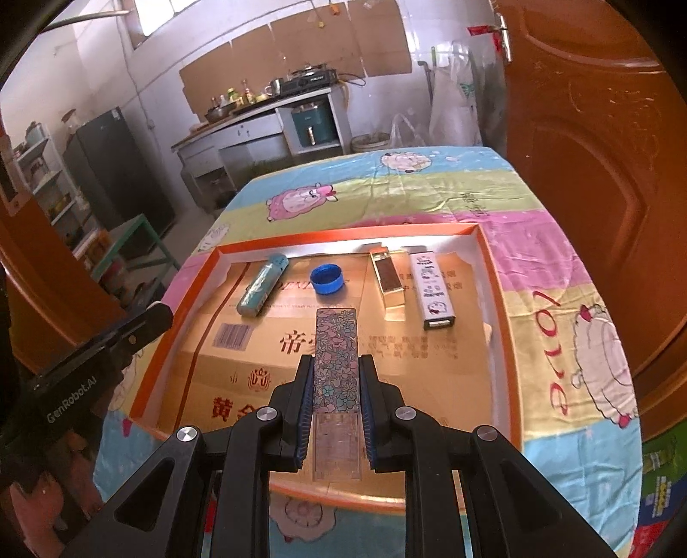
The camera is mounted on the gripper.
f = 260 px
The direct distance between the blue bottle cap at x=327, y=279 and the gold bar-shaped box at x=388, y=279 works out to 6.3 cm.
In camera coordinates, the blue bottle cap at x=327, y=279 has a depth of 24.9 cm.
The 3D distance between the white lighter-like case at x=431, y=287 and the orange-rimmed tray at x=500, y=300 comes to 5.8 cm.
Of the orange-rimmed tray at x=500, y=300 and the white lighter-like case at x=431, y=287, the one farther from the camera is the white lighter-like case.
The camera is separated from the point at x=156, y=261 by 152.9 cm.
The distance from the flat floral-patterned stick at x=336, y=356 to the point at x=458, y=278 is 15.3 cm.
Of the flat floral-patterned stick at x=336, y=356 and the teal tube at x=263, y=289, the lower depth value goes to the flat floral-patterned stick.
In camera coordinates, the gold bar-shaped box at x=388, y=279 has a depth of 21.3 cm.
